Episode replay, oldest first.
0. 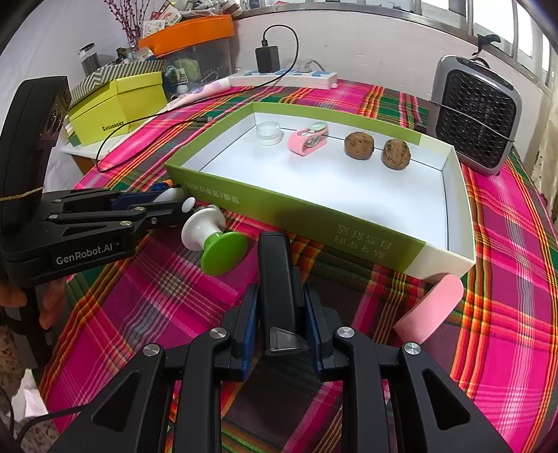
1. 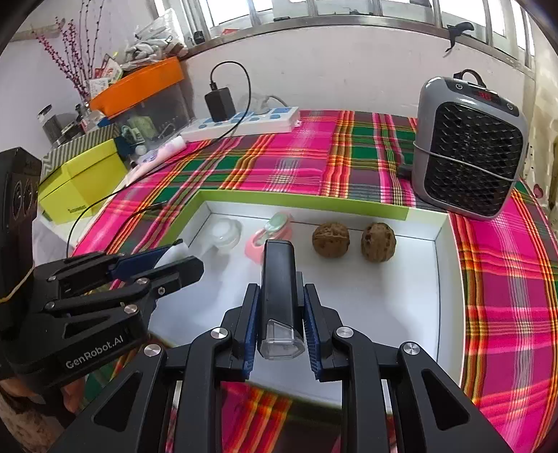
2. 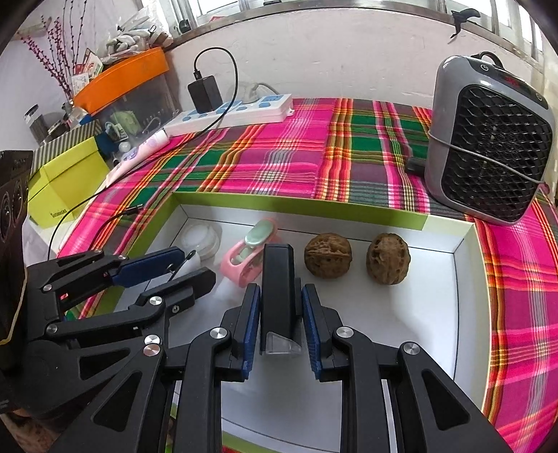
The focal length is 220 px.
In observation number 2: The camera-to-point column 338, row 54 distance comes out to 0.337 m.
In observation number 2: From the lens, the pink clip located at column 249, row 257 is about 0.138 m away.
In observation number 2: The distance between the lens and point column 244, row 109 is 0.320 m.
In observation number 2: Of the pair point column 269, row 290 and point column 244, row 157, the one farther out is point column 244, row 157.
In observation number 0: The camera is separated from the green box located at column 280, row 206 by 0.136 m.
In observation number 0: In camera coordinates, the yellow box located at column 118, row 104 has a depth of 0.311 m.
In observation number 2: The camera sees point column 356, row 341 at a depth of 0.071 m.
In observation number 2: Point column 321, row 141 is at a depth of 0.256 m.
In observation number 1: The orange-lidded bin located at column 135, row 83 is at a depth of 0.341 m.
